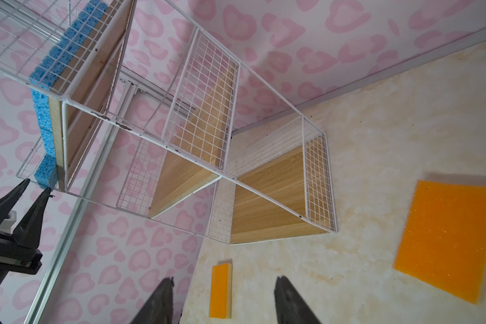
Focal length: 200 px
(1) If the robot clears objects from right to left in the image, which does it pick first, the orange sponge at x=453, y=216 or the blue sponge at x=45, y=174?
Solution: the orange sponge
(2) Does moving the blue sponge at x=45, y=174 rightward, as the camera sees it, eat into the gap between it and the orange sponge at x=453, y=216?
Solution: yes
